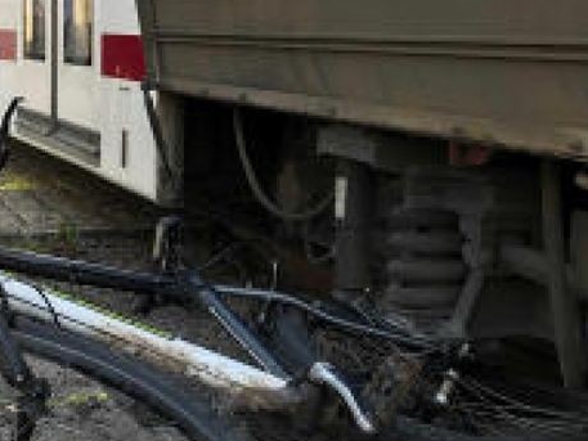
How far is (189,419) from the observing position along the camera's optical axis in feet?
9.26

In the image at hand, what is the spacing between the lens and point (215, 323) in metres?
3.46

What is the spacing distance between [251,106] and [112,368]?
50.5 inches

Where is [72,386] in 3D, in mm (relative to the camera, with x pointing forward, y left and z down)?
(2876, 498, 373)

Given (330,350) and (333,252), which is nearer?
(330,350)

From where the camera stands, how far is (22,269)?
3051 millimetres

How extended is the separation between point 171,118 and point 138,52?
37cm

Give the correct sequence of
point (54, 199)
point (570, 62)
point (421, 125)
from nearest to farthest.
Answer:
point (570, 62) < point (421, 125) < point (54, 199)

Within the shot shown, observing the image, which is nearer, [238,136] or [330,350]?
[330,350]

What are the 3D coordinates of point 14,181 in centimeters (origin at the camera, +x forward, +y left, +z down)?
(843, 186, -26)

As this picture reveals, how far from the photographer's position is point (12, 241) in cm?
611

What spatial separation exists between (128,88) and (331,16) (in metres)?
2.02

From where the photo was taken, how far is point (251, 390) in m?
3.10

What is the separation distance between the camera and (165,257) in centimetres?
350

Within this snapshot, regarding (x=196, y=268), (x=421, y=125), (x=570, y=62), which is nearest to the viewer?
(x=570, y=62)

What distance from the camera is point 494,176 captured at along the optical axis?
327cm

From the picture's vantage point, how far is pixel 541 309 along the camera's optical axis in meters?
3.43

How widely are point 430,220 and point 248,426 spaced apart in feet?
2.44

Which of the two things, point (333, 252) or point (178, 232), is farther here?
point (333, 252)

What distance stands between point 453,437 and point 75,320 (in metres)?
1.09

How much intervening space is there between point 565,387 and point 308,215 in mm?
1261

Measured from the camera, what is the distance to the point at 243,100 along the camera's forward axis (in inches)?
155

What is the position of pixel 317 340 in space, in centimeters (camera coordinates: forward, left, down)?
(342, -6, 32)
